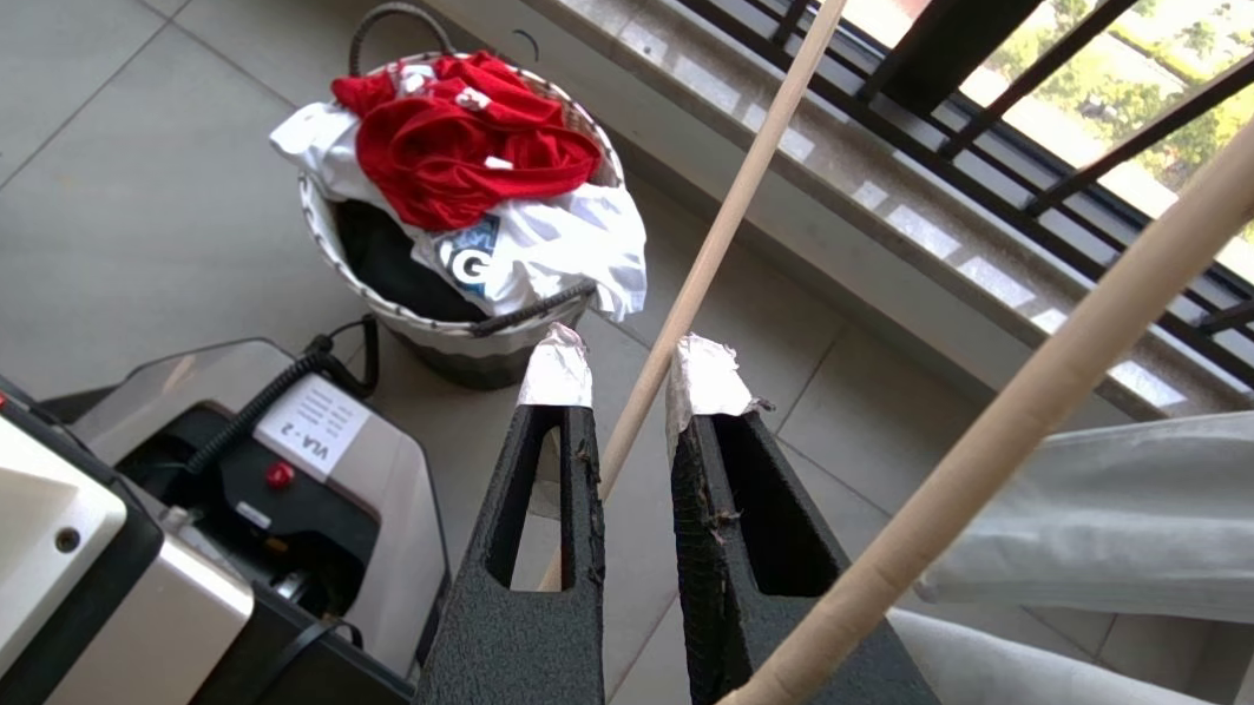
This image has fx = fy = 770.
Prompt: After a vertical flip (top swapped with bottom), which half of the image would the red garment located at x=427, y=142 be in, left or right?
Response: left

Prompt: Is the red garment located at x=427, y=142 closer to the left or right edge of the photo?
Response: left

